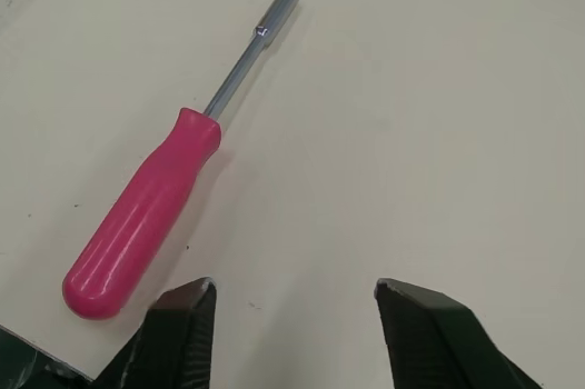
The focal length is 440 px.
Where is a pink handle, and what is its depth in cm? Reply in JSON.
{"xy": [101, 280], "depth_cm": 13.6}
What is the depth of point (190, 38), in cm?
18.5
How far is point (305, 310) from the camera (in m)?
0.16
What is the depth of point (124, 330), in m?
0.15
